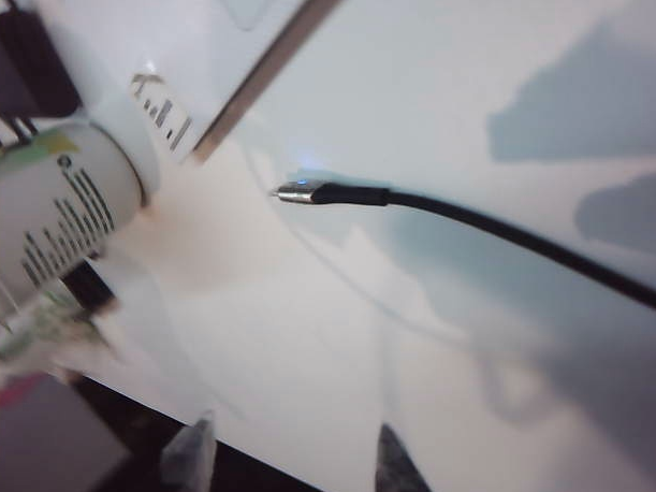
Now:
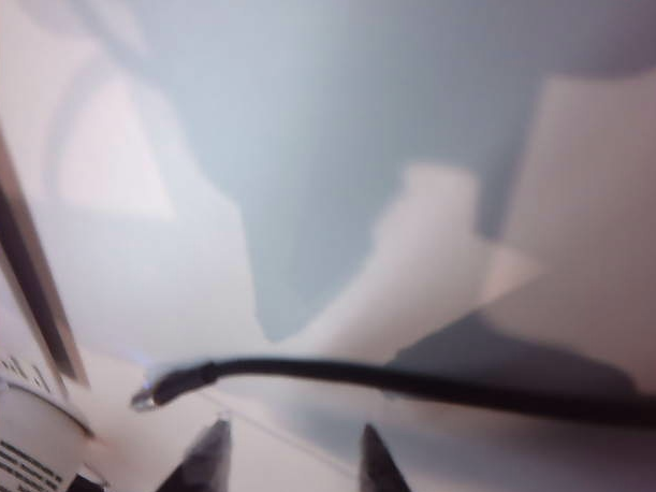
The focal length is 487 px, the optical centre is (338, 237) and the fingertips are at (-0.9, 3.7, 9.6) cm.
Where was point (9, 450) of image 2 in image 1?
[85, 180]
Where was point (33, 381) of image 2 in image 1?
[164, 133]
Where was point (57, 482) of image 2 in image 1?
[110, 228]
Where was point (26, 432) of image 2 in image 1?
[103, 172]
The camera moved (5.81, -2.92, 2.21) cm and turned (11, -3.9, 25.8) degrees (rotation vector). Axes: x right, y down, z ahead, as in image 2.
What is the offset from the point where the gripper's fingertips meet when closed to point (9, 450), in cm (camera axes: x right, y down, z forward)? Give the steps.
Match in image 1: (85, 180)
Lens distortion: small
Without the rotation = (85, 180) rotated by (-11, 3.9, -25.8) degrees = (142, 378)
Disparity in x = 142 - 9 = 133 px
Pixels from centre = 142 - 338 = -196 px
Depth = (focal length * move right - pixels from centre * move ahead) / disparity = (487 * 5.81 - (-196) * 2.21) / 133 = (2829.47 - (-433.16)) / 133 = 3262.63 / 133 = 24.5 cm
Right of the camera = (x - centre x) * depth / focal length = (9 - 338) * 24.5 / 487 = -16.6 cm
Down from the camera = (y - centre y) * depth / focal length = (450 - 237) * 24.5 / 487 = 10.7 cm
From the fingertips = (right, down, depth) - fingertips = (-16.6, 10.7, 24.5) - (-0.9, 3.7, 9.6) = (-15.7, 7.0, 14.9) cm
Between the fingers? no
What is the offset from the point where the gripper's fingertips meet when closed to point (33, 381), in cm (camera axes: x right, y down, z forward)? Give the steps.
Match in image 1: (164, 133)
Lens distortion: small
Without the rotation = (164, 133) rotated by (-11, 3.9, -25.8) degrees = (194, 302)
Disparity in x = 194 - 33 = 161 px
Pixels from centre = 194 - 338 = -144 px
Depth = (focal length * move right - pixels from centre * move ahead) / disparity = (487 * 5.81 - (-144) * 2.21) / 161 = (2829.47 - (-318.24)) / 161 = 3147.71 / 161 = 19.6 cm
Right of the camera = (x - centre x) * depth / focal length = (33 - 338) * 19.6 / 487 = -12.3 cm
Down from the camera = (y - centre y) * depth / focal length = (381 - 237) * 19.6 / 487 = 5.8 cm
From the fingertips = (right, down, depth) - fingertips = (-12.3, 5.8, 19.6) - (-0.9, 3.7, 9.6) = (-11.4, 2.1, 10.0) cm
Between the fingers? no
